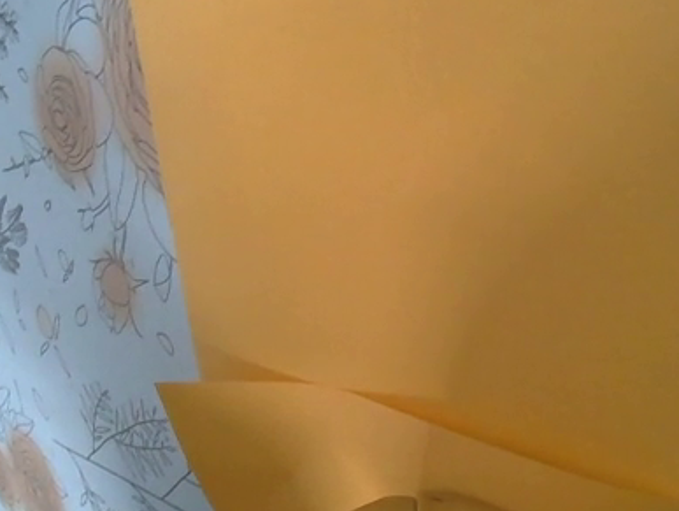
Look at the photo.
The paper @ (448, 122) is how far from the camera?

0.080 m

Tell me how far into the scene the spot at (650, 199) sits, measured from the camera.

0.064 m

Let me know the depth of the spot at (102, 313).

0.164 m

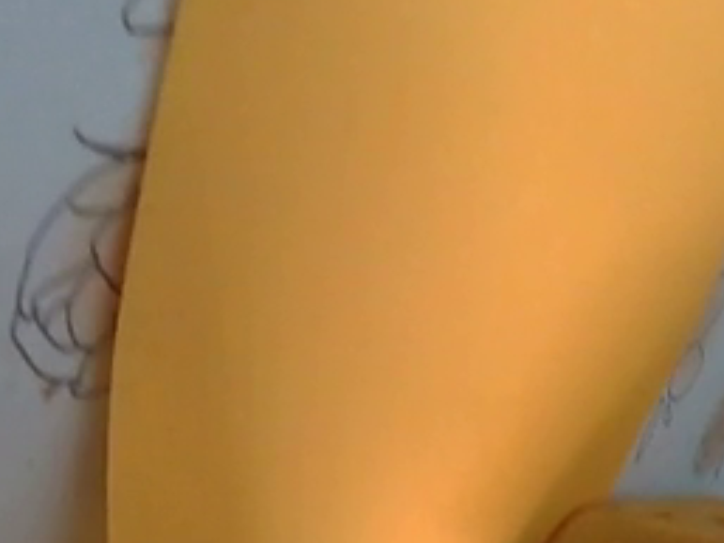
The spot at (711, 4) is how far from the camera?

0.120 m

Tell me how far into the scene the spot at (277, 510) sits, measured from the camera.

0.093 m

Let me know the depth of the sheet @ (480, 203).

0.101 m

